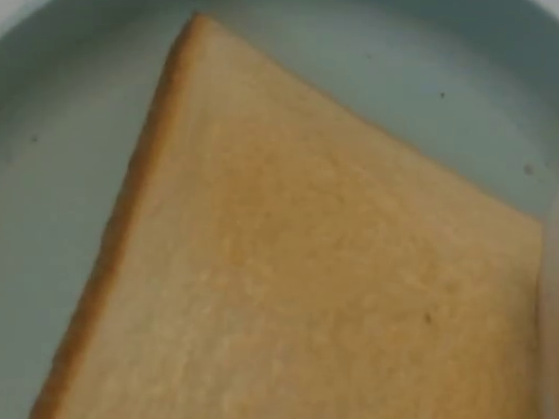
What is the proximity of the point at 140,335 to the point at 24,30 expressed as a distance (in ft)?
0.169

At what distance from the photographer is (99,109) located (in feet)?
0.558

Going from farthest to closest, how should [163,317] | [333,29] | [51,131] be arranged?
[333,29]
[51,131]
[163,317]

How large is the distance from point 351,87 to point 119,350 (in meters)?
0.084

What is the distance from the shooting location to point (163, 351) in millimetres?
142

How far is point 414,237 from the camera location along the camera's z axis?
0.167 metres

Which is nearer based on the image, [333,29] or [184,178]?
[184,178]

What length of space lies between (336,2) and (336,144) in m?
0.043

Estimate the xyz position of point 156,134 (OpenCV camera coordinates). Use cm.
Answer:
(-1.9, -1.2, 15.4)

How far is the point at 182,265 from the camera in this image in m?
0.147

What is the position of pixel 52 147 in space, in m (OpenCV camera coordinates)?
(-0.038, -0.010, 0.166)

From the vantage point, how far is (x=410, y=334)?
0.160 m

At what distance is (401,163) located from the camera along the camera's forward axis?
0.560ft

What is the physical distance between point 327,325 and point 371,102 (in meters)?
0.063

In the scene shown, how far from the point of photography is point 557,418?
0.508 feet

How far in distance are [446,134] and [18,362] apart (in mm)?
103

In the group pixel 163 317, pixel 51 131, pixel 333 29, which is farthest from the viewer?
pixel 333 29

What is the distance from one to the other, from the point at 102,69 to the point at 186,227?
0.039 meters

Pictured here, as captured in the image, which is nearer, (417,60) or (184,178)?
(184,178)

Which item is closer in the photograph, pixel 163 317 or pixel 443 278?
pixel 163 317

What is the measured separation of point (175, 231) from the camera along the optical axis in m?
0.148

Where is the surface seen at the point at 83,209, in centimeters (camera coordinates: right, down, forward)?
(-3.3, 0.0, 16.5)

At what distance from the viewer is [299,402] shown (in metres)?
0.149
